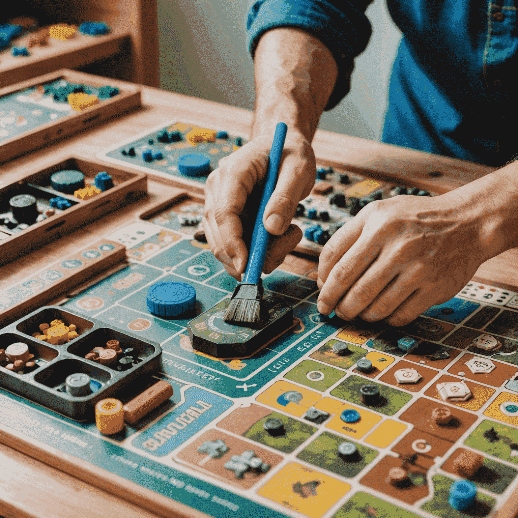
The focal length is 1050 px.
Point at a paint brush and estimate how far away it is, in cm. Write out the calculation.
Location: (259, 246)
Edge pixels: (242, 324), (282, 122)
Size in pixels = sqrt((282 - 242)^2 + (324 - 122)^2) = 206 px
True size ≈ 15.5 cm
Distance from the camera = focal length * true size / size in pixels = 1050 * 15.5 / 206 = 79.0 cm
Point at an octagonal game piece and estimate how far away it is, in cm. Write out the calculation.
Location: (237, 335)
Edge pixels: (191, 340), (292, 317)
Size in pixels = sqrt((292 - 191)^2 + (340 - 317)^2) = 104 px
True size ≈ 7.5 cm
Distance from the camera = focal length * true size / size in pixels = 1050 * 7.5 / 104 = 75.7 cm
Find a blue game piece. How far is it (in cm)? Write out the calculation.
Location: (171, 299)
Edge pixels: (146, 300), (195, 297)
Size in pixels = sqrt((195 - 146)^2 + (300 - 297)^2) = 49 px
True size ≈ 3.7 cm
Distance from the camera = focal length * true size / size in pixels = 1050 * 3.7 / 49 = 79.3 cm
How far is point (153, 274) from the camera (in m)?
0.836
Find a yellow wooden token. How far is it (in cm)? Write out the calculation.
Location: (109, 416)
Edge pixels: (108, 398), (111, 434)
Size in pixels = sqrt((111 - 108)^2 + (434 - 398)^2) = 36 px
True size ≈ 2.3 cm
Distance from the camera = focal length * true size / size in pixels = 1050 * 2.3 / 36 = 67.1 cm
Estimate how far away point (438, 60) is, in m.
1.098
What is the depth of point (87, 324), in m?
0.753
